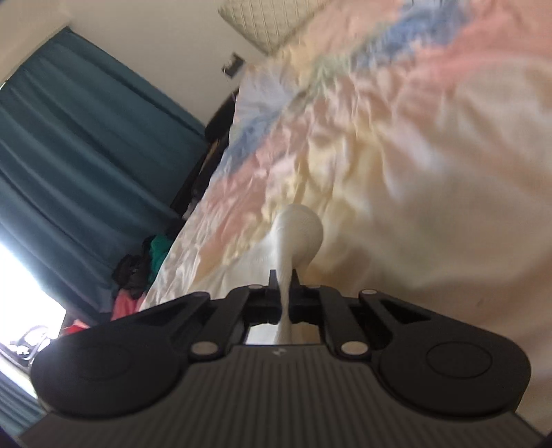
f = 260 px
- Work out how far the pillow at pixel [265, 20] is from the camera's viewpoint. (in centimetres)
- Depth: 85.5 centimetres.
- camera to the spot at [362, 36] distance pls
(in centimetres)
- The camera is 44.0 centimetres from the spot at [362, 36].
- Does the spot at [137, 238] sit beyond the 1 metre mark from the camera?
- Yes
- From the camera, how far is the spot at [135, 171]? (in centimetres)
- That's 151.2 centimetres.
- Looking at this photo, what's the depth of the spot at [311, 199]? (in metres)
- It's about 0.298 metres away.
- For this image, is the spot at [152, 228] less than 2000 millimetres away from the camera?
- Yes
